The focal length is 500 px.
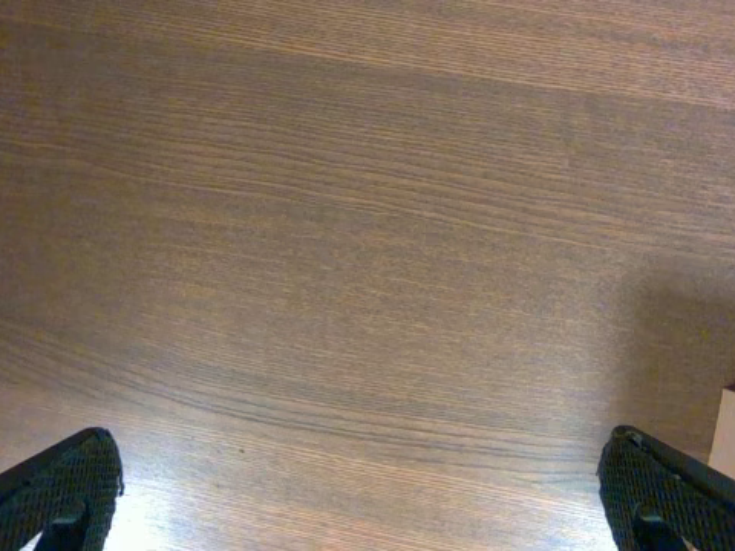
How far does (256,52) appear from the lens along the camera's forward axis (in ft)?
1.18

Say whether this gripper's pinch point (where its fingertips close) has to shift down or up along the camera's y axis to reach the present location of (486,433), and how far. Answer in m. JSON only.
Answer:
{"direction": "down", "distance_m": 0.078}

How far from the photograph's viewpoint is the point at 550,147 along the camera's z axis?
1.125ft

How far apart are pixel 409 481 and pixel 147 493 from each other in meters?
0.20

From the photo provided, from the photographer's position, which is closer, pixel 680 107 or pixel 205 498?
pixel 680 107

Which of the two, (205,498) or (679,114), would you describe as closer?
(679,114)

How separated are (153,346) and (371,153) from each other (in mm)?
214

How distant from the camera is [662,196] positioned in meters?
0.34

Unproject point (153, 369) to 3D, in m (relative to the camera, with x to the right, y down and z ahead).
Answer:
(-0.159, 0.070, 0.368)

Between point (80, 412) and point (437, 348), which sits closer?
point (437, 348)

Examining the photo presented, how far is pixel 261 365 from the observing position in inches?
14.23

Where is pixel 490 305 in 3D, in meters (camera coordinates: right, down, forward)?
(0.086, 0.021, 0.348)

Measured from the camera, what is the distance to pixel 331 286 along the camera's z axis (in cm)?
35.6

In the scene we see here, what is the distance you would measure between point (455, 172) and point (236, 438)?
9.80 inches

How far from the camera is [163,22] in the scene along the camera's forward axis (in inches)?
14.36

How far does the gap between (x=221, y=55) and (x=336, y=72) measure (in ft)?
0.28

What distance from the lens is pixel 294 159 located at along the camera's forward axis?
35.8 cm

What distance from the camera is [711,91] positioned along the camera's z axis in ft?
1.10

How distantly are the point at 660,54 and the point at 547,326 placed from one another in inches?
7.93

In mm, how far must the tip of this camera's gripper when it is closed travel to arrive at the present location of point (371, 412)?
268

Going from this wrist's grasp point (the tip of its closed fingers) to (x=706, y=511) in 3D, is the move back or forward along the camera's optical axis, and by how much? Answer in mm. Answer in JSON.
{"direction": "back", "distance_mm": 28}

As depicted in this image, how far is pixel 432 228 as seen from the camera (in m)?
0.35

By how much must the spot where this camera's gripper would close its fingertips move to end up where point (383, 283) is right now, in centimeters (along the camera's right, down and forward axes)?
(1.2, -2.8, 25.8)

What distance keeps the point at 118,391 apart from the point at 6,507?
1.114 ft

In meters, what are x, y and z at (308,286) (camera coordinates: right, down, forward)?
(-0.042, 0.008, 0.358)
